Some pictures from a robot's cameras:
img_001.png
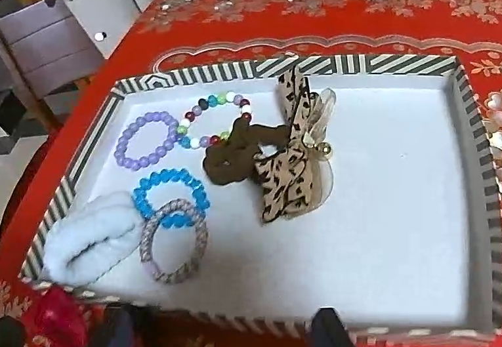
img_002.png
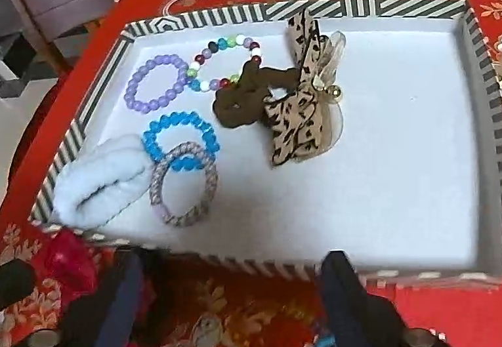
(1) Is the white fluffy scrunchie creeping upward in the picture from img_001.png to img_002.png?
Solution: yes
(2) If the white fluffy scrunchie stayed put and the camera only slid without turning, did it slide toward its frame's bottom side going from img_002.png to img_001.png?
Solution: no
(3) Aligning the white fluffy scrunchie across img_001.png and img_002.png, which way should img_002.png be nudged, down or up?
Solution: down
